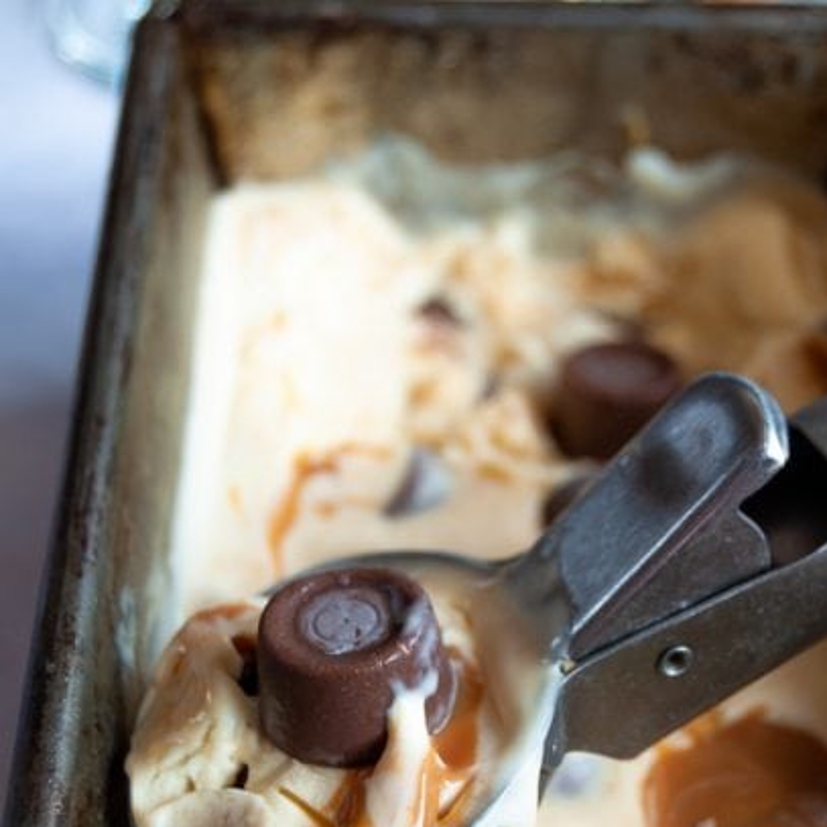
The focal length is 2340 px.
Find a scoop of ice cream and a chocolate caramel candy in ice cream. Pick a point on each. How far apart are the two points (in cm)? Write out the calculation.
Scoop of ice cream: at (281, 795), depth ~ 30.3 cm
Chocolate caramel candy in ice cream: at (348, 663), depth ~ 29.7 cm
Gap in the image plane ~ 2.0 cm
Depth gap = 30.3 - 29.7 = 0.6 cm
Distance = sqrt(gap in the image plane**2 + depth gap**2) = sqrt(2.0**2 + 0.6**2) = 2.1 cm
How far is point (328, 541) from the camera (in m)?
0.367
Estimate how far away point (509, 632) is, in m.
0.317
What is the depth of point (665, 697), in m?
0.316
